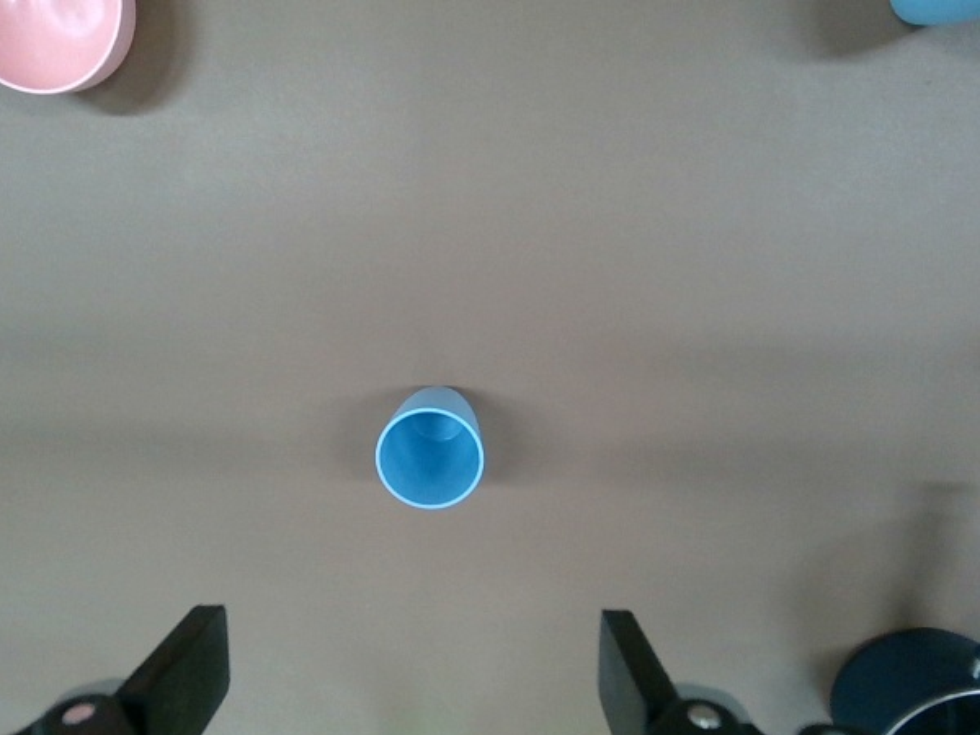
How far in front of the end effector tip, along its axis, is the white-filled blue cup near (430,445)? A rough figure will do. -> 39cm.
